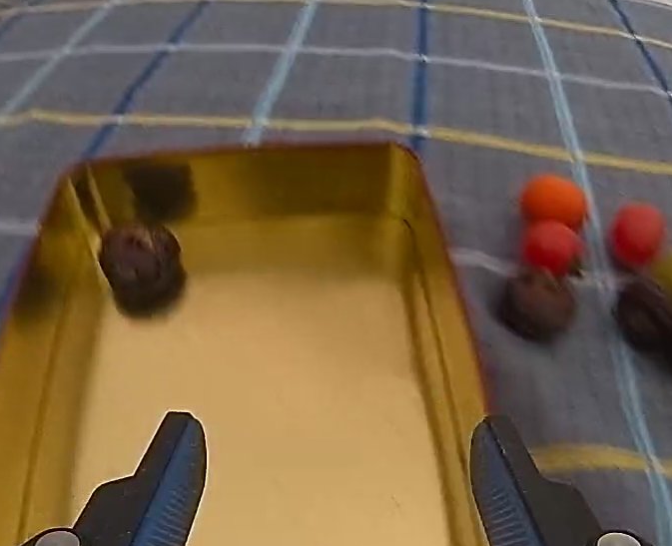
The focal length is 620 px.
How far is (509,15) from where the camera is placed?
521 mm

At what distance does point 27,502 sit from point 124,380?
0.230 ft

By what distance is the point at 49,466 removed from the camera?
22.4 cm

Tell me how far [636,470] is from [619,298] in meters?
0.084

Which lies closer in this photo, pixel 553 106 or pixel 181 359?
pixel 181 359

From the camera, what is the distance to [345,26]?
0.489 m

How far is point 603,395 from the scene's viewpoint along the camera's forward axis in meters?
0.251

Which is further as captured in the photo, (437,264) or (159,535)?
(437,264)

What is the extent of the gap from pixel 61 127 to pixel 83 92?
4.6 cm

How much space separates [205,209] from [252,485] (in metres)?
0.147

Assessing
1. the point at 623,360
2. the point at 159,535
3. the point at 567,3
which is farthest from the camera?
the point at 567,3

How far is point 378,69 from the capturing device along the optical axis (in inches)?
17.28

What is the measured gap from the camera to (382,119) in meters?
0.391

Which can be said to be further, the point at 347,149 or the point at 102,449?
the point at 347,149

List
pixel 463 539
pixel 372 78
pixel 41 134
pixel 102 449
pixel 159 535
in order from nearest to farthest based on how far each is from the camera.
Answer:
pixel 159 535, pixel 463 539, pixel 102 449, pixel 41 134, pixel 372 78

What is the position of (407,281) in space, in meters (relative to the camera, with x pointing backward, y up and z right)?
(-0.295, -0.004, 0.035)

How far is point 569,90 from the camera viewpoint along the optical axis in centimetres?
42.8

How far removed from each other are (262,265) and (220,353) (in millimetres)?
55

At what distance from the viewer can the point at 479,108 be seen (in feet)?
1.329

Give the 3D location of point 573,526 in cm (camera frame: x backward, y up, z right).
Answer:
(-7.8, -3.6, 3.4)

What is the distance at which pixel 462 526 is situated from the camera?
0.698ft

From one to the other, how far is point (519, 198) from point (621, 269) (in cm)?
7.3

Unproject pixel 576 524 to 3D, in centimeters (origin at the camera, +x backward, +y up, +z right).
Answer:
(-7.8, -3.6, 3.5)
